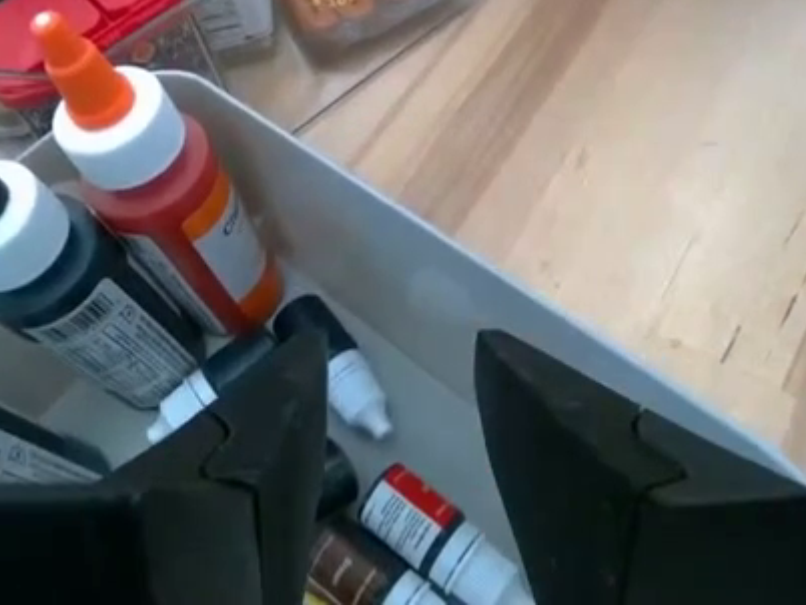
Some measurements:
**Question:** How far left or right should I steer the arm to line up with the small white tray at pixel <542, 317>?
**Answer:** Right 2.8cm.

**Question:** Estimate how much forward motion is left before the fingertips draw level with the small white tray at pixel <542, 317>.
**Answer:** 1.8cm.

